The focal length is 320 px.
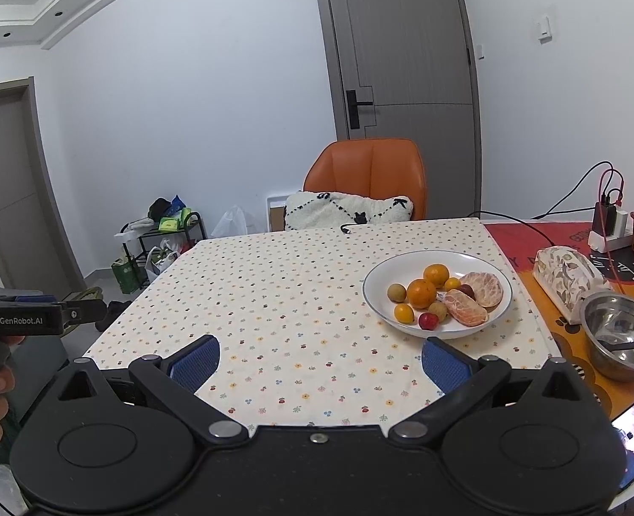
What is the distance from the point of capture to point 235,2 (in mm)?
1486

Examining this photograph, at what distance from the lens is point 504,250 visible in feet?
1.817

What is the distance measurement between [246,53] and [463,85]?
1.355 m

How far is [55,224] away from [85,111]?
3.292 feet

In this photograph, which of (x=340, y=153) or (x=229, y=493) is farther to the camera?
(x=340, y=153)

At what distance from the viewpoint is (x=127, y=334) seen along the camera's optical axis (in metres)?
0.463

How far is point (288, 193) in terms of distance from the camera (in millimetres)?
2035

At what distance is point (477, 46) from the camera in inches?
53.85

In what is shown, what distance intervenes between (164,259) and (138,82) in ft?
4.321

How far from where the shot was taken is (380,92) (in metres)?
1.672

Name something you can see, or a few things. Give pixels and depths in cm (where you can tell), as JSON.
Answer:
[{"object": "patterned tissue box", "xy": [569, 275], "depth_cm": 34.1}, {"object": "cushion", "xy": [338, 212], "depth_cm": 110.1}, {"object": "white plate", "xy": [374, 296], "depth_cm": 43.5}, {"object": "spoon", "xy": [629, 345]}]

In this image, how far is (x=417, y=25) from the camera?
144.8 cm

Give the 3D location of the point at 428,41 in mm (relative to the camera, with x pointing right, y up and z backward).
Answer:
(665, 1297, -1483)

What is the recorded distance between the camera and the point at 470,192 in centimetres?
186.4

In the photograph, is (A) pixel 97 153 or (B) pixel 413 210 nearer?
(B) pixel 413 210

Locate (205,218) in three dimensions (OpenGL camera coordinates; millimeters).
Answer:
(-808, 286, -2180)

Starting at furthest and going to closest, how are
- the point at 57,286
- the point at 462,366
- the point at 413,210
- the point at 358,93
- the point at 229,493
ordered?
the point at 57,286
the point at 358,93
the point at 413,210
the point at 462,366
the point at 229,493

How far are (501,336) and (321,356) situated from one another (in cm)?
23.5
